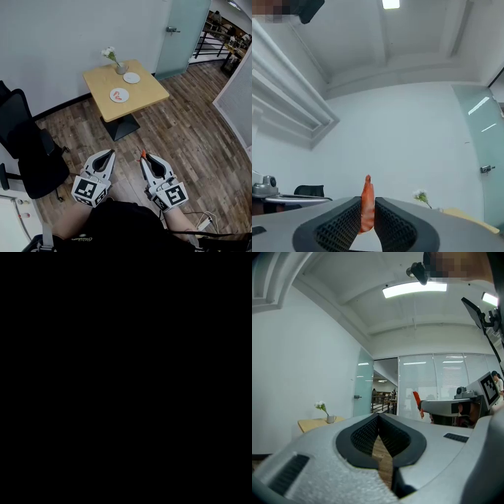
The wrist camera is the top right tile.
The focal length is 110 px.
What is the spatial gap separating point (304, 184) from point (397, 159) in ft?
4.703

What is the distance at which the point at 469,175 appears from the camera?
1.116 m

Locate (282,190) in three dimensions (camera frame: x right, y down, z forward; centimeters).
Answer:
(-118.3, 74.0, 93.3)

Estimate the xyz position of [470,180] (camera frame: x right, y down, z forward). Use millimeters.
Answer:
(1221, 649, 1086)

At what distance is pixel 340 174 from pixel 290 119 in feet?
3.357

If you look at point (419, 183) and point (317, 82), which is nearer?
point (419, 183)

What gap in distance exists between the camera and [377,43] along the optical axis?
1.798m

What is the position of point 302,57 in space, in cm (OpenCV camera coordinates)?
(-125.1, -123.4, 157.4)

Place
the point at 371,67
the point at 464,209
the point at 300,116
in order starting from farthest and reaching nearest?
1. the point at 371,67
2. the point at 300,116
3. the point at 464,209

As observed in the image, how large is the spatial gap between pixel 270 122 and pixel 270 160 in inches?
17.90

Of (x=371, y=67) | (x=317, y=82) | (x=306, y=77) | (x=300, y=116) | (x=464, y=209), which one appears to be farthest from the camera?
(x=371, y=67)

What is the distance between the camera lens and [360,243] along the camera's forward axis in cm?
93.5

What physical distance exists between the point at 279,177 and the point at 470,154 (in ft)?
8.161

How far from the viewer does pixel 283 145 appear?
3.745 feet

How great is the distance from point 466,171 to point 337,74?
9.730 feet

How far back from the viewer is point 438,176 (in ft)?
3.905

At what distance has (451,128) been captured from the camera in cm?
141.3

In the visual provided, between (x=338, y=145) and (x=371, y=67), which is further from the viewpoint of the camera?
(x=371, y=67)

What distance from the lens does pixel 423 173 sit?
1.233 metres

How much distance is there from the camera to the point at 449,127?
55.99 inches

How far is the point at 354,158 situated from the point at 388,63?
80.23 inches

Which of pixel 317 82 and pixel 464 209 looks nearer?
pixel 464 209

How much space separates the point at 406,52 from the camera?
224.2cm
